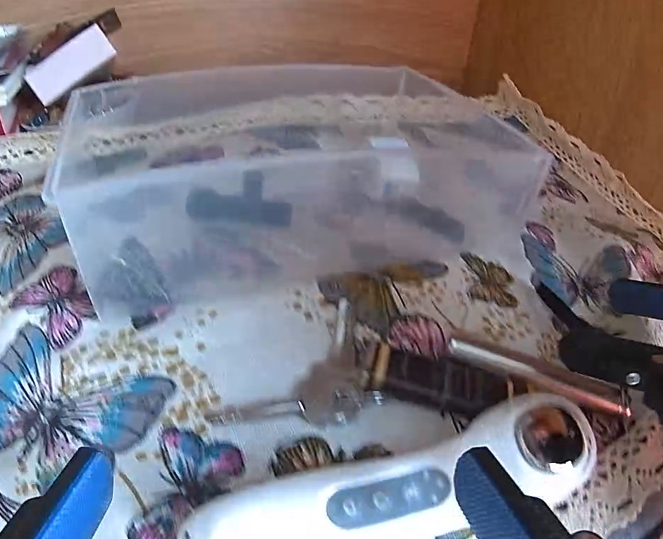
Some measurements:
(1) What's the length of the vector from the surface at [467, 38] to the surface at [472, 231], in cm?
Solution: 38.8
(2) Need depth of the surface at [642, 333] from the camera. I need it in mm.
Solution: 208
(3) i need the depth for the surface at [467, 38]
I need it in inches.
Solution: 19.5
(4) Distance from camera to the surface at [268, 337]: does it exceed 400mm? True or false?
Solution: false
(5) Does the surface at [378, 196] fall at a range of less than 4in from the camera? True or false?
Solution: false
